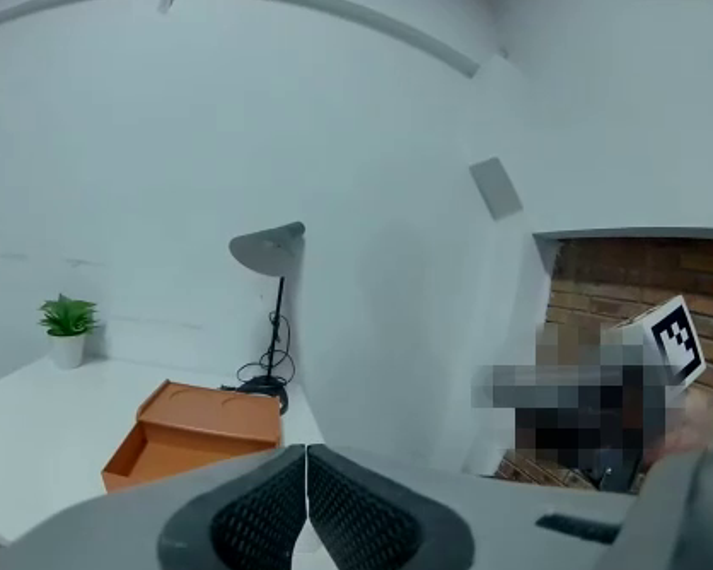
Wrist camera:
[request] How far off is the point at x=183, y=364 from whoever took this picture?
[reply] 62.2 centimeters.
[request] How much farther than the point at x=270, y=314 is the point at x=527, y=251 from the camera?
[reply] 20.7 centimeters.
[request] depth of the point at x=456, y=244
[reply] 97.4 centimeters.
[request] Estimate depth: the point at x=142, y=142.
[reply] 55.3 centimeters.
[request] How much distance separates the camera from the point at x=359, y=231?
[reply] 82.1 centimeters.
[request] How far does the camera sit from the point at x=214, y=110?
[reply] 63.1 centimeters.
